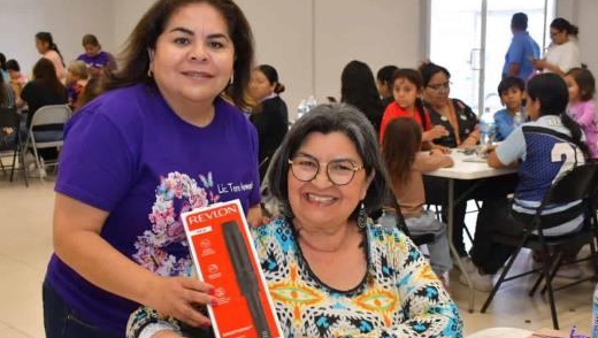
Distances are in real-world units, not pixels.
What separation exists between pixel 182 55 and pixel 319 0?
9971 millimetres

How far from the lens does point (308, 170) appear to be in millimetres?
1742

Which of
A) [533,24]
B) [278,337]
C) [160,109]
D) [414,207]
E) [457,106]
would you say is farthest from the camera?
[533,24]

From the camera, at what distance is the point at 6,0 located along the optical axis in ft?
42.5

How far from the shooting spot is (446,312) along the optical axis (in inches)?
64.2

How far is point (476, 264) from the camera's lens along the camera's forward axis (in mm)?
4552

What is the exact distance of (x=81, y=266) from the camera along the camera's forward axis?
5.04 feet

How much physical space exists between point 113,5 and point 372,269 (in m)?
13.8

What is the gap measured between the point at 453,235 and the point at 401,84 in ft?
3.63

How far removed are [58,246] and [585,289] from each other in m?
3.77

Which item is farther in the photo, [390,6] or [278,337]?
[390,6]

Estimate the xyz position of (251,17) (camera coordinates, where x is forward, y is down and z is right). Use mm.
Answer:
(12187, -2423, -763)

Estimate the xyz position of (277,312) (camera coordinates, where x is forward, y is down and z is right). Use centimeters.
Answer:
(164, 31, -5)

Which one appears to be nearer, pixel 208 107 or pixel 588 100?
pixel 208 107

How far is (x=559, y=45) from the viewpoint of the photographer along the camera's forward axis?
8162 mm

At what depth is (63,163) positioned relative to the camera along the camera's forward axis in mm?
1556

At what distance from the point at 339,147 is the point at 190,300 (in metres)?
0.54

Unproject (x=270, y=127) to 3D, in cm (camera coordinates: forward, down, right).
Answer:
(560, -31, -21)

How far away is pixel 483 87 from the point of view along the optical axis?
32.2 feet

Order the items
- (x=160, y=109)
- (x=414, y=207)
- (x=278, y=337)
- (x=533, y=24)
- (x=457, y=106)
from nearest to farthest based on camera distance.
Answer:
(x=278, y=337), (x=160, y=109), (x=414, y=207), (x=457, y=106), (x=533, y=24)

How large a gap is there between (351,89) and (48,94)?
4382 mm

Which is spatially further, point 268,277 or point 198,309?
point 268,277

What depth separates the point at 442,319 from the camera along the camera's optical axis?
1600mm
